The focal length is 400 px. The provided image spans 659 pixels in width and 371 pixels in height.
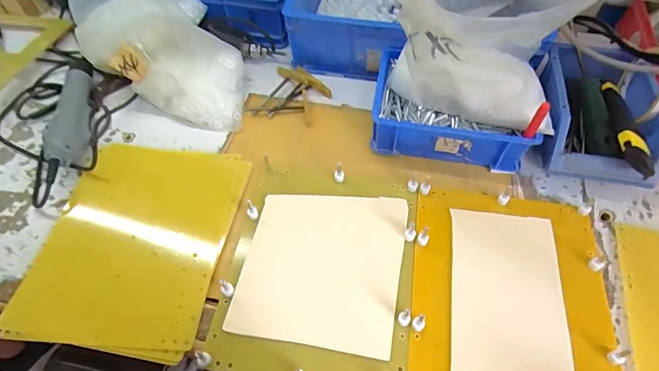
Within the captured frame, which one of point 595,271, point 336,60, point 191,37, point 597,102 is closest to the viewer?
point 595,271

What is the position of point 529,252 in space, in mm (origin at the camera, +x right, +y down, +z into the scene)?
(218, 73, 430)

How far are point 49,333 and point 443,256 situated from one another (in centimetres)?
40.9

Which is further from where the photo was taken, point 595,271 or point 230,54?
point 230,54

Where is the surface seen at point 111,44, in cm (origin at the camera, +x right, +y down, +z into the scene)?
(-27.8, -18.1, 51.1)

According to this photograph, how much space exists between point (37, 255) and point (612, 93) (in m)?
0.70

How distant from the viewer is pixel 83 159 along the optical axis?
1.707ft

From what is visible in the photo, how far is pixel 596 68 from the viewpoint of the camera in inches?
20.92

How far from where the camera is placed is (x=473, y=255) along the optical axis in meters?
0.43

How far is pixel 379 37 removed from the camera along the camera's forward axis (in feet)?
1.82

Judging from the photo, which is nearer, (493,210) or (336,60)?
(493,210)

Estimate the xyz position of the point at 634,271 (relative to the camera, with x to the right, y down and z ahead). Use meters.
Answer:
(0.323, 0.091, 0.420)

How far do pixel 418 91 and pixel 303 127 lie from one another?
0.16m

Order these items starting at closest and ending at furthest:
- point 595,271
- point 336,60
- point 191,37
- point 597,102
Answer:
point 595,271 < point 597,102 < point 191,37 < point 336,60

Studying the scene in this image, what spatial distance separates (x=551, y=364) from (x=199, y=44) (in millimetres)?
552

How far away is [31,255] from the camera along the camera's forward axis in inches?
17.52

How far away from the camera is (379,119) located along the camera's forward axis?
47.8 centimetres

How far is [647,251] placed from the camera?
43.1 cm

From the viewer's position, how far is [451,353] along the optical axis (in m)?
0.38

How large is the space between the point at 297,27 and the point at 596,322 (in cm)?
50.4

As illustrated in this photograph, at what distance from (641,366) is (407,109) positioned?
1.199 feet

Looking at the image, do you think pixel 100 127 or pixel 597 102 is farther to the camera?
pixel 100 127

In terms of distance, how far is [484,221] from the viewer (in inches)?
18.02
